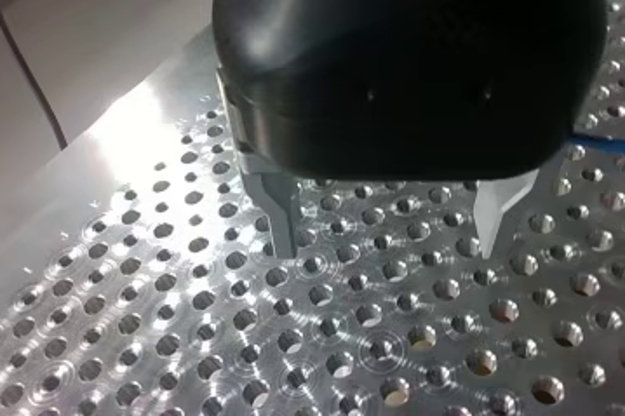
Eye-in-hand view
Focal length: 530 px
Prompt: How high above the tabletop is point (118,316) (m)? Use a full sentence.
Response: Measured up from the tabletop, point (118,316) is at 0.000 meters.

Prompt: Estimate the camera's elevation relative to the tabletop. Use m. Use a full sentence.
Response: The lens's height over the tabletop is 0.160 meters.

